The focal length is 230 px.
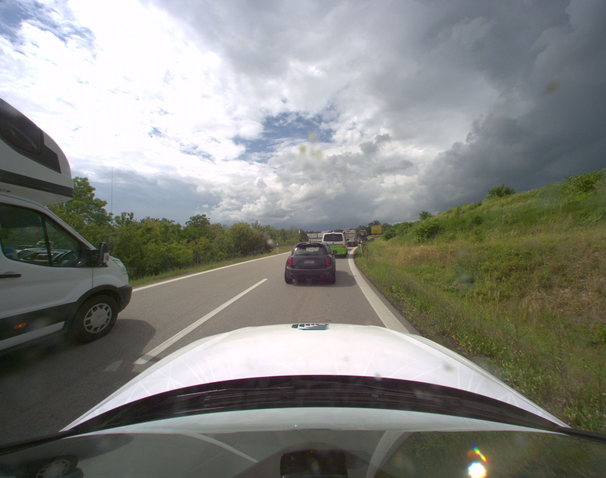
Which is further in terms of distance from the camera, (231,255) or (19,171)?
(231,255)

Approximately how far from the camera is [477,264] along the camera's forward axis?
292 inches

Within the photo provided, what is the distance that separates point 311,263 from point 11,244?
240 inches

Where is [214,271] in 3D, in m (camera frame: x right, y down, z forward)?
(-4.58, 1.64, 11.13)

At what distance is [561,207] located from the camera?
1326cm

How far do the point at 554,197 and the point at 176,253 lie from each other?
92.9 ft

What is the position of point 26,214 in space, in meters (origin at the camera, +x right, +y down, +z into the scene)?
(-3.40, -0.27, 2.74)

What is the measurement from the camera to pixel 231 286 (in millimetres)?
7455

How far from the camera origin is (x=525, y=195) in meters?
23.4

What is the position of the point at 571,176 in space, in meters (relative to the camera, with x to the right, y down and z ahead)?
(20.09, -4.60, 17.27)

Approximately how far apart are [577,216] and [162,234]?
2827 cm

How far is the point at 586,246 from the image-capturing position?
19.8 ft

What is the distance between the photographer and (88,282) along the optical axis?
3423 millimetres

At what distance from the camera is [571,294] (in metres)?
5.18

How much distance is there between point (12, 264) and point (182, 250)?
58.8 ft

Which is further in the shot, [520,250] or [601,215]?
[601,215]

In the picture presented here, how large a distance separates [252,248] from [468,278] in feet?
87.7

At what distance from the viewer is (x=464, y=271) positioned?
753 centimetres

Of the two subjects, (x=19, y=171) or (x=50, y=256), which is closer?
(x=19, y=171)

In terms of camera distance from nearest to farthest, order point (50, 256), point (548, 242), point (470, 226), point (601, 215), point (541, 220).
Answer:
point (50, 256) < point (548, 242) < point (601, 215) < point (541, 220) < point (470, 226)

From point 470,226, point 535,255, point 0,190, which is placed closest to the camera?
point 0,190

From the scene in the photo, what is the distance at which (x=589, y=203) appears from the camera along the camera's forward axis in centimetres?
1210

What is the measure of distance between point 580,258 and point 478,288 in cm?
229
